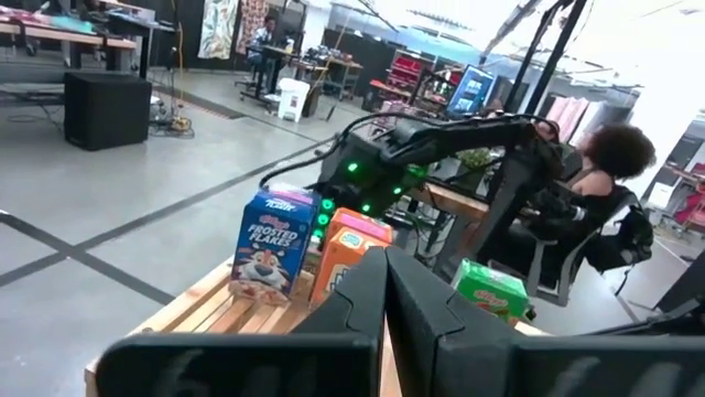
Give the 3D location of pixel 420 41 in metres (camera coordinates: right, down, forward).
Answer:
(0.949, -2.321, 5.147)

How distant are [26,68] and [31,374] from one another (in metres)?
2.542

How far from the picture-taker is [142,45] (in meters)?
3.483

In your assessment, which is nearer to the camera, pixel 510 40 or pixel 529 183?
pixel 529 183

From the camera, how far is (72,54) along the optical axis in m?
3.114

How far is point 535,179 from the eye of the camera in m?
0.590

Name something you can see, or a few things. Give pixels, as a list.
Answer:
- person (600, 199)

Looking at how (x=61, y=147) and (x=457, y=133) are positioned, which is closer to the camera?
(x=457, y=133)

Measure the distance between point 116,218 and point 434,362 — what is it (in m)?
2.596

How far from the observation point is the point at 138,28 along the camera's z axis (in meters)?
3.468

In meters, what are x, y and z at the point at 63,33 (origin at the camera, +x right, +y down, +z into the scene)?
(-2.178, -1.255, 2.638)

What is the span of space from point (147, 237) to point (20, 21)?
178.4 cm

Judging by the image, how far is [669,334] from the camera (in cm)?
60.6

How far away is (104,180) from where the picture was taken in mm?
2556

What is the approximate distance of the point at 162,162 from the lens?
3121mm

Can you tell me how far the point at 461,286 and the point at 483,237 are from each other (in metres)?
0.297

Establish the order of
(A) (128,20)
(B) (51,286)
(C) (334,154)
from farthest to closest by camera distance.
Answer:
(A) (128,20) > (B) (51,286) > (C) (334,154)

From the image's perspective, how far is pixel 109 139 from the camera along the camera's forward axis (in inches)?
118.03
